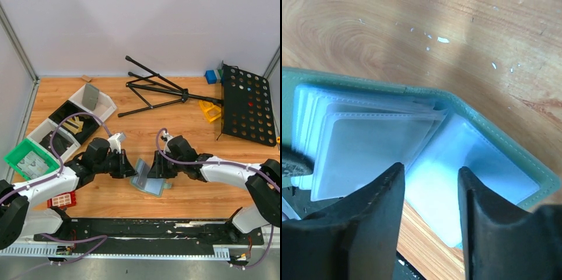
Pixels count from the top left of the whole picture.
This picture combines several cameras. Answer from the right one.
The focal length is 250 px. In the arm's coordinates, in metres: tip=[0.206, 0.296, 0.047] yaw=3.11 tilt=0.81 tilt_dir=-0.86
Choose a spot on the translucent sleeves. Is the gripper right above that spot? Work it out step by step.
Translucent sleeves: at (365, 140)
Going straight down, the gripper lands at: (434, 166)
Error right in the picture ≈ -0.015 m
Error up in the picture ≈ 0.025 m
Picture right, in the arm's axes = (cos(yaw), sin(yaw)) = (cos(3.11), sin(3.11)) = (-1.000, 0.032)
Picture up, in the arm's axes = (-sin(yaw), cos(yaw)) = (-0.032, -1.000)
Move = error right * picture right + error up * picture up = -0.015 * (-1.000, 0.032) + 0.025 * (-0.032, -1.000) = (0.014, -0.025) m
Target = tip + move = (0.206, 0.296) + (0.014, -0.025) = (0.220, 0.271) m
Distance to move = sqrt(0.014^2 + (-0.025)^2) = 0.029 m
Lined up (within 0.02 m)? 0.029 >= 0.02, so no
